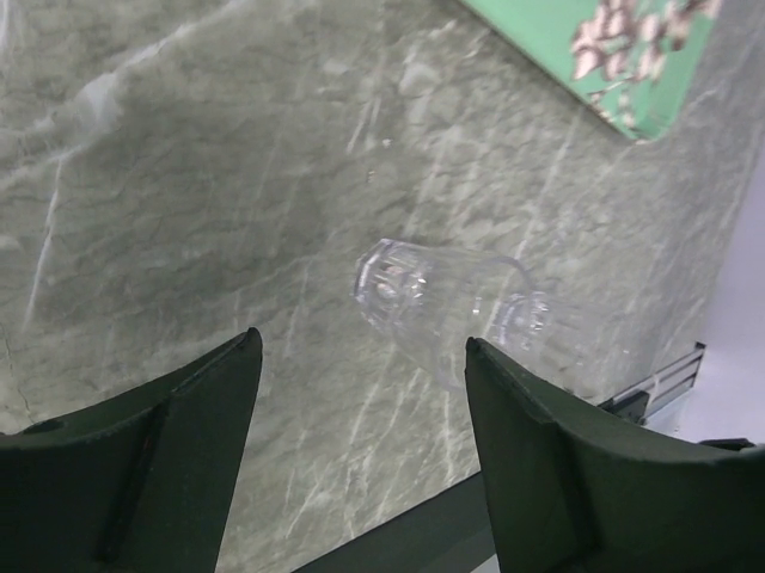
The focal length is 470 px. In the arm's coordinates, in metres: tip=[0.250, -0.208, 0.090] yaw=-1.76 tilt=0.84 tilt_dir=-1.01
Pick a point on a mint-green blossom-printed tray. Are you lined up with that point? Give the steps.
Mint-green blossom-printed tray: at (625, 54)
Going straight down, the gripper lands at: (255, 280)
Gap right in the picture ≈ 0.273 m
Gap up in the picture ≈ 0.112 m
Picture right, in the arm's axes = (cos(yaw), sin(yaw)) = (cos(-1.76), sin(-1.76)) = (-0.188, -0.982)
Picture up, in the arm's axes = (-sin(yaw), cos(yaw)) = (0.982, -0.188)
Move = gap right × picture right + gap up × picture up = 0.273 × (-0.188, -0.982) + 0.112 × (0.982, -0.188) = (0.059, -0.289) m
New position = tip + move = (0.250, -0.208) + (0.059, -0.289) = (0.309, -0.497) m
Length of the move = √(0.059² + (-0.289)²) = 0.295 m
Lined up (within 0.02 m)? 0.295 ≥ 0.02, so no
